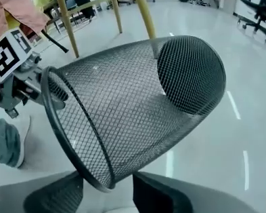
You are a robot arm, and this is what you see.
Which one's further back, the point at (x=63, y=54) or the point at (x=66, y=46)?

point at (x=66, y=46)

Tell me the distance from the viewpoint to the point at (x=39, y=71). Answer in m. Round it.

0.17

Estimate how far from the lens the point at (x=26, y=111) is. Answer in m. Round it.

0.42

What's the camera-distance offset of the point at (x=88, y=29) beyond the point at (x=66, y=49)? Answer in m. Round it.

0.37

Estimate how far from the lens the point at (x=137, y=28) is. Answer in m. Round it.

0.76

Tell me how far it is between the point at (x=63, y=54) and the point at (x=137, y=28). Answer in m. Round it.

0.65

